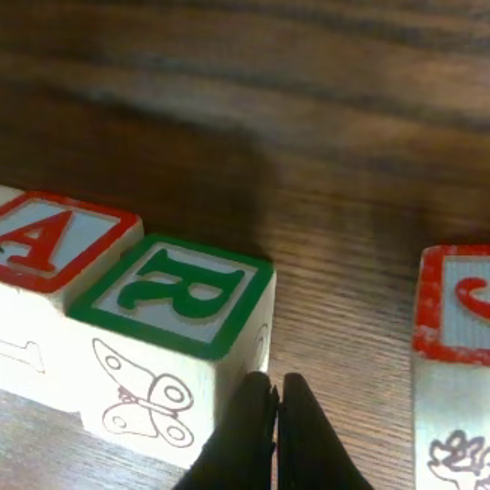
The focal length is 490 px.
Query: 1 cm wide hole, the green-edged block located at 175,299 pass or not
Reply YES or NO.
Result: NO.
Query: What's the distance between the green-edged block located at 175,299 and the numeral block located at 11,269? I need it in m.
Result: The distance is about 0.029 m.
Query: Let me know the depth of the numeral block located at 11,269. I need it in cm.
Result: Maybe 8.6 cm.
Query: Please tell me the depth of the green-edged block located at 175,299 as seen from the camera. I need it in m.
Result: Close to 0.087 m.
